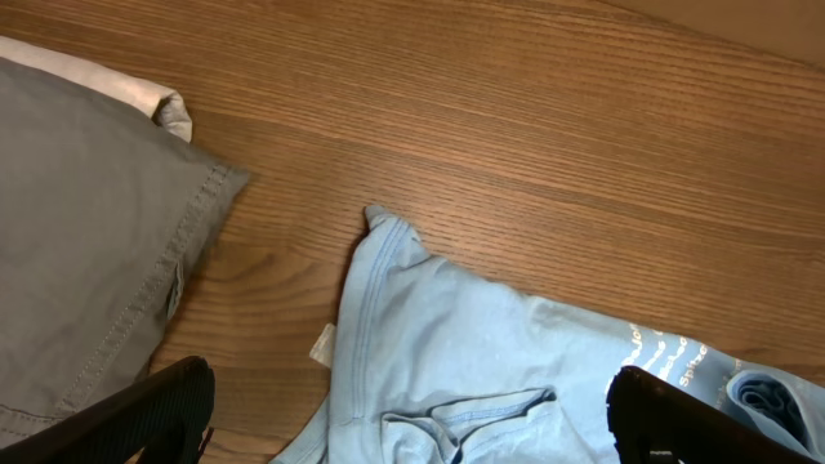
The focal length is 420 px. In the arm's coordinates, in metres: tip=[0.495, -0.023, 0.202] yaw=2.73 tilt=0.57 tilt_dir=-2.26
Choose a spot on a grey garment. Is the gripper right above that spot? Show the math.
Grey garment: pixel (116, 193)
Going straight down, the gripper lands at: (363, 308)
Offset right in the image ≈ -0.132 m
Offset up in the image ≈ 0.063 m
Image right, in the arm's axes = (cos(yaw), sin(yaw)) = (cos(2.73), sin(2.73)) = (-0.916, 0.400)
Image up, in the arm's axes = (-sin(yaw), cos(yaw)) = (-0.400, -0.916)
Move = offset right * image right + offset up * image up = -0.132 * (-0.916, 0.400) + 0.063 * (-0.400, -0.916) = (0.096, -0.111) m
New position = tip + move = (0.495, -0.023) + (0.096, -0.111) = (0.591, -0.134) m
Distance to move = sqrt(0.096^2 + (-0.111)^2) = 0.147 m
Lined up (within 0.02 m)? 0.147 >= 0.02, so no
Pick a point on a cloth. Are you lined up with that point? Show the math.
Cloth: pixel (477, 365)
Going straight down, the gripper lands at: (363, 308)
Offset right in the image ≈ 0.081 m
Offset up in the image ≈ -0.040 m
Image right, in the arm's axes = (cos(yaw), sin(yaw)) = (cos(2.73), sin(2.73)) = (-0.916, 0.400)
Image up, in the arm's axes = (-sin(yaw), cos(yaw)) = (-0.400, -0.916)
Move = offset right * image right + offset up * image up = 0.081 * (-0.916, 0.400) + (-0.040) * (-0.400, -0.916) = (-0.058, 0.069) m
New position = tip + move = (0.495, -0.023) + (-0.058, 0.069) = (0.437, 0.046) m
Distance to move = sqrt((-0.058)^2 + 0.069^2) = 0.090 m
Lined up (within 0.02 m)? 0.090 >= 0.02, so no
